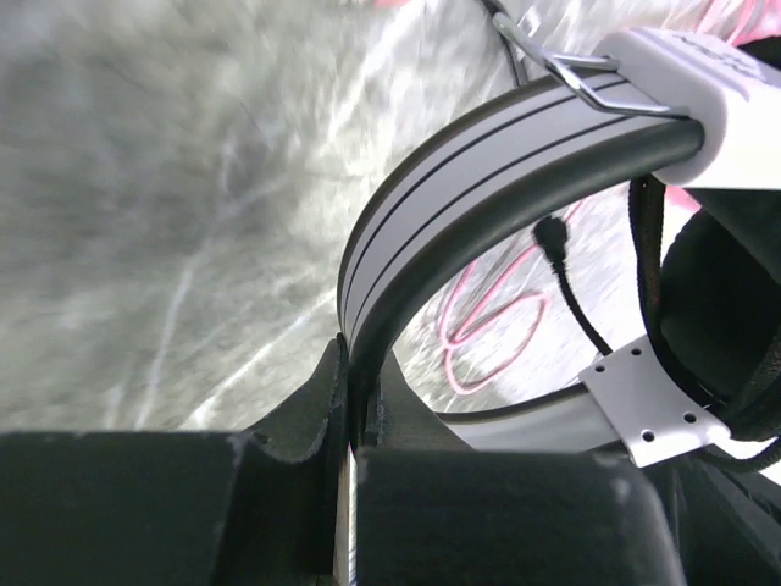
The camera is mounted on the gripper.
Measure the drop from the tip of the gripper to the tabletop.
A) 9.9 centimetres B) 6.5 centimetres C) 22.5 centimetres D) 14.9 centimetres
B) 6.5 centimetres
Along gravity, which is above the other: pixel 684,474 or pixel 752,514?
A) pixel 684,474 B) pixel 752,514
B) pixel 752,514
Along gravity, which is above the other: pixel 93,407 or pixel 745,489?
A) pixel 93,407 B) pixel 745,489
B) pixel 745,489
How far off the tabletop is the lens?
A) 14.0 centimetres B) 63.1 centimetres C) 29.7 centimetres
A) 14.0 centimetres
